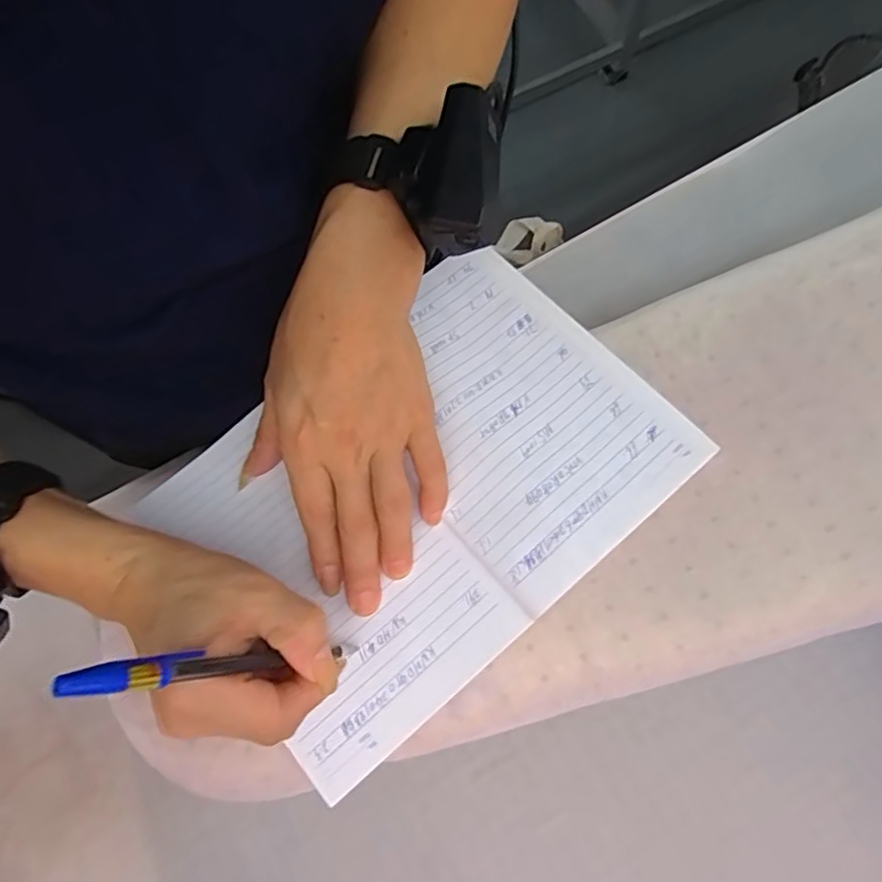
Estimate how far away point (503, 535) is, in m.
0.353
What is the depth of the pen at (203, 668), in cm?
27.3
